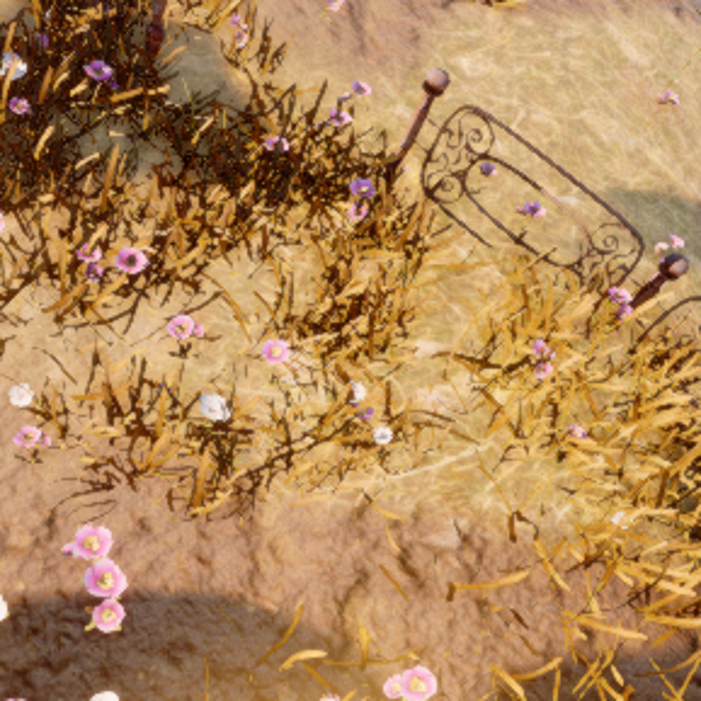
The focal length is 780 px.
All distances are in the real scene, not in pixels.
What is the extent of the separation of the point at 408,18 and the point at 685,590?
5.83m

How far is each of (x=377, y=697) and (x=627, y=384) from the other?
9.29ft

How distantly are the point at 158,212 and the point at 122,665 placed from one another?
2.94 meters

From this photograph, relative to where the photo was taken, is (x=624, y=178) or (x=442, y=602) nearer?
(x=442, y=602)

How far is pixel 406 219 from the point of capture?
5396mm

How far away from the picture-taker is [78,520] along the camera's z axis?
3.84m

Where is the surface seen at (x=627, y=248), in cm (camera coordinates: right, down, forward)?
(226, -79, 665)

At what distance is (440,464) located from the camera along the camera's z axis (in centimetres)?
423

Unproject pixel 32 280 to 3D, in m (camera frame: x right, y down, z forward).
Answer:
(-1.79, -0.37, 4.35)

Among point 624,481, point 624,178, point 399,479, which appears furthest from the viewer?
point 624,178

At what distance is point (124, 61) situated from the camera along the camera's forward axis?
18.5 ft

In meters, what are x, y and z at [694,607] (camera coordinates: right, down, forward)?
(1.86, 1.41, 4.15)

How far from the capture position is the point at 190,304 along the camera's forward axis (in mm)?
4839

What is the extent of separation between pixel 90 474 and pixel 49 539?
425 millimetres

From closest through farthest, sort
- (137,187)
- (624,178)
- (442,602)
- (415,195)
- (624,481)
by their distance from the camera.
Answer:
1. (442,602)
2. (624,481)
3. (137,187)
4. (415,195)
5. (624,178)

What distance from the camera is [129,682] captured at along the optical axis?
3.28 meters

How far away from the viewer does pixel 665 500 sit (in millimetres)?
4649

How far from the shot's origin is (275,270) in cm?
486

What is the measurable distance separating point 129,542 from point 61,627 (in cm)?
54

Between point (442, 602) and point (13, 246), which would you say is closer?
point (442, 602)

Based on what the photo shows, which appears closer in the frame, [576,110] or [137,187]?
[137,187]

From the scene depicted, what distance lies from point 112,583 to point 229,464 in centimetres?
97

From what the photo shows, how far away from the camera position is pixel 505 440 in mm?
4205
